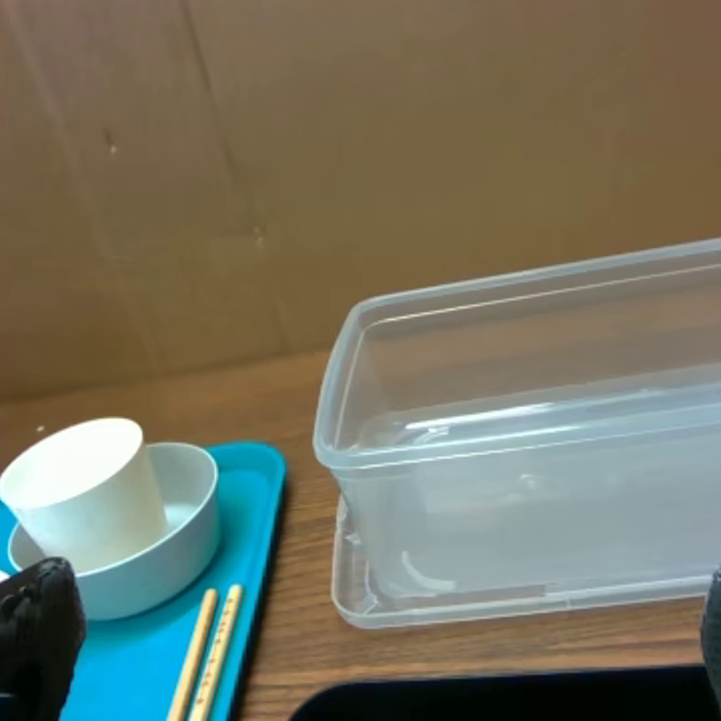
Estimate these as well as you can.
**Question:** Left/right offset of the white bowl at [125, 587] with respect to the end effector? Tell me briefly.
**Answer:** Looks like 138mm left.

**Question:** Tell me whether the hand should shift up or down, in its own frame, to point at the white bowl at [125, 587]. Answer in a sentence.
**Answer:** The gripper should go down.

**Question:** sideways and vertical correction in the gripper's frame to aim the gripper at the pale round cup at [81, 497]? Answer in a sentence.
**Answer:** It's 153mm left and 124mm down.

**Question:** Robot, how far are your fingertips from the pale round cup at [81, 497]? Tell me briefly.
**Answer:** Something like 272mm.

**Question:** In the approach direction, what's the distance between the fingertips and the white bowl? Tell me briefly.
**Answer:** Roughly 183mm.

